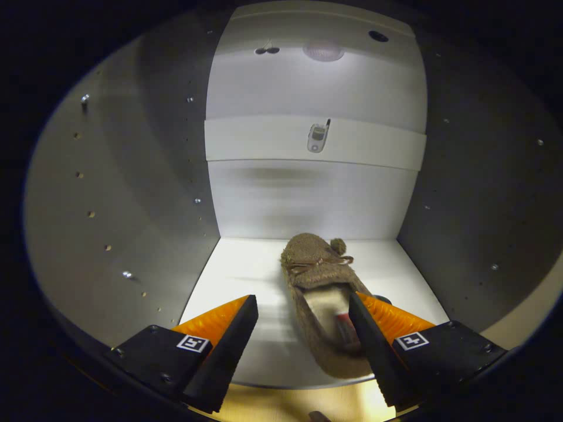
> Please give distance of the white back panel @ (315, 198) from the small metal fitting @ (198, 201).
approx. 173 mm
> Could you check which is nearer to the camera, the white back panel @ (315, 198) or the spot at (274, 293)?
the spot at (274, 293)
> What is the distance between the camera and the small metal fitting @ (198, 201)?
approx. 257 mm
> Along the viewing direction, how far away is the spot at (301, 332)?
approx. 166 mm
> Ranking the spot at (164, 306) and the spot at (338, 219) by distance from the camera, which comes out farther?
the spot at (338, 219)
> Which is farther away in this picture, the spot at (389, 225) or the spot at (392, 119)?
the spot at (389, 225)
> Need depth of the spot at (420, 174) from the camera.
approx. 241 mm
